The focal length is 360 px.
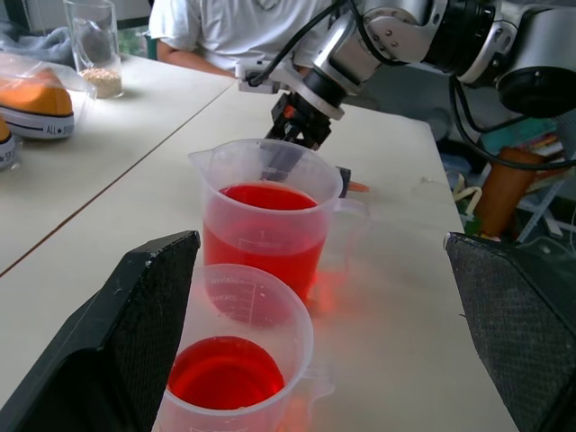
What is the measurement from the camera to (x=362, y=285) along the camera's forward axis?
30.3 centimetres

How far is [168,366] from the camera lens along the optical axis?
0.259 feet

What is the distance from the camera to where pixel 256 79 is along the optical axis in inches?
13.70

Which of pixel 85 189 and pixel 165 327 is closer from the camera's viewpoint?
pixel 165 327

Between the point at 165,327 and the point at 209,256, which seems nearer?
the point at 165,327

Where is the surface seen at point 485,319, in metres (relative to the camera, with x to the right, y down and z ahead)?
(0.045, 0.023, 0.080)

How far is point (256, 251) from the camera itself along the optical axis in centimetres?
23.0

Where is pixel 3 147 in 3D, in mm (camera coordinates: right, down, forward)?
(-276, -68, 339)

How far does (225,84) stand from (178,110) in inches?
6.39

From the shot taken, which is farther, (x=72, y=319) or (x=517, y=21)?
(x=517, y=21)

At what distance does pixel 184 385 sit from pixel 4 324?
0.455ft

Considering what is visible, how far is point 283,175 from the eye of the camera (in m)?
0.280

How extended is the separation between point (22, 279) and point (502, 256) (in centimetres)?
30.4

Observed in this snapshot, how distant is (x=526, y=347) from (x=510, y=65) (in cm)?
30.6

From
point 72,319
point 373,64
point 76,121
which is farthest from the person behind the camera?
point 76,121

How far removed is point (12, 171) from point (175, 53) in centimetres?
74.1

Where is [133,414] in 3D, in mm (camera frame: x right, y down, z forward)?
(-28, 36, 63)

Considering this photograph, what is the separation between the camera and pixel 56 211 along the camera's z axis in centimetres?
31.8

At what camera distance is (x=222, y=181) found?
262 mm

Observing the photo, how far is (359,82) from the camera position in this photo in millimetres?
348

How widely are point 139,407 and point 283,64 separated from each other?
33.9 centimetres

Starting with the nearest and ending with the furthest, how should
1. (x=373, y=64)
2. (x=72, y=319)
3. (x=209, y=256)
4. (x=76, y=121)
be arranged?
(x=72, y=319) → (x=209, y=256) → (x=373, y=64) → (x=76, y=121)

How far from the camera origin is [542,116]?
0.309 metres
